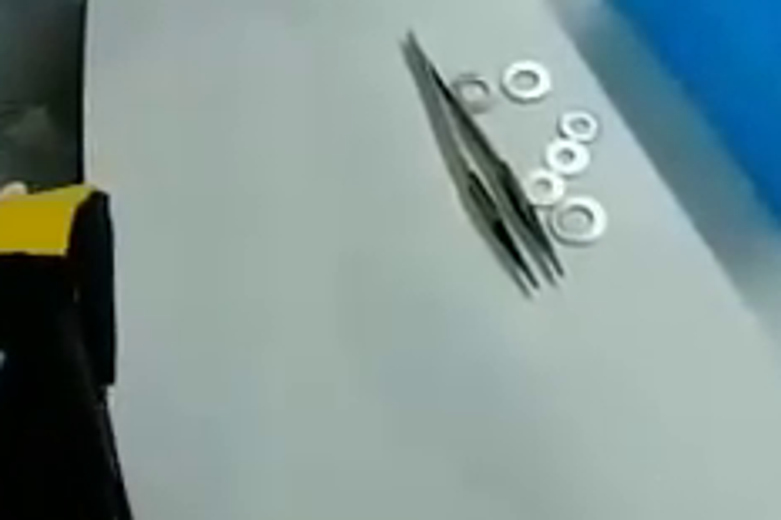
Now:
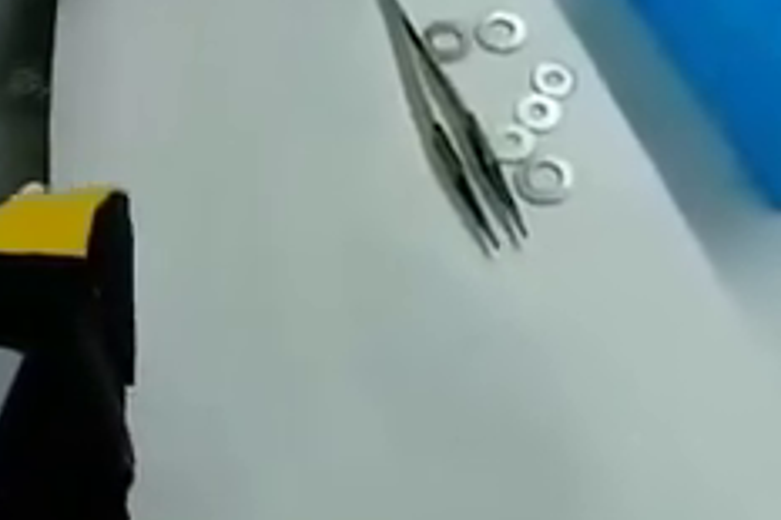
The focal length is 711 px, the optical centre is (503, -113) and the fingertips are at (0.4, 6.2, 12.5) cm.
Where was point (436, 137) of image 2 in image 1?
[472, 185]
